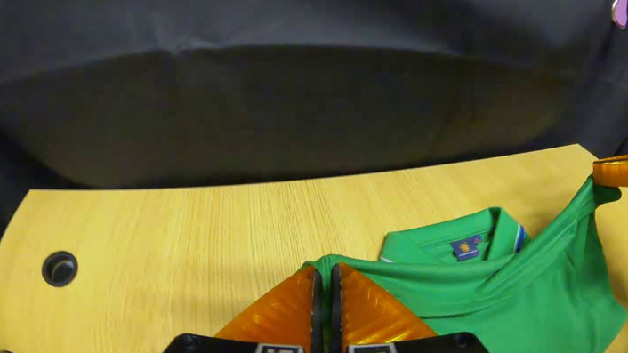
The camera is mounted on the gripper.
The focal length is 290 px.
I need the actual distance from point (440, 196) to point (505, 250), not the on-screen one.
approximately 0.109 m

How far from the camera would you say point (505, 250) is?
approximately 0.231 m

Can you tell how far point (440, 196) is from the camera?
approximately 0.312 m

